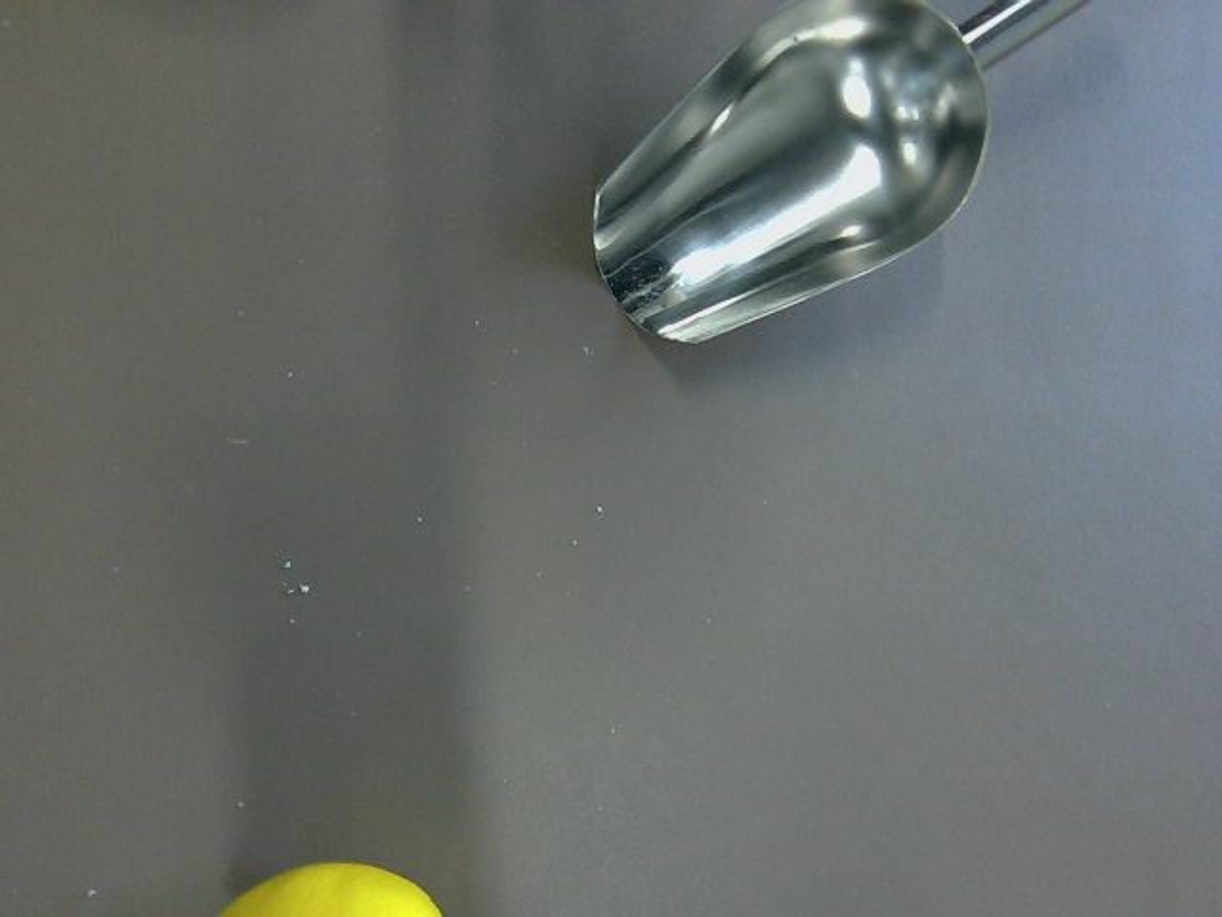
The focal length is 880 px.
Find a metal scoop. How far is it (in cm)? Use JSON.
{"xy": [804, 172], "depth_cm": 32.6}
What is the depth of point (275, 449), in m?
0.34
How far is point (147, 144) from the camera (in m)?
0.34
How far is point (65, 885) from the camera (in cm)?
33.9
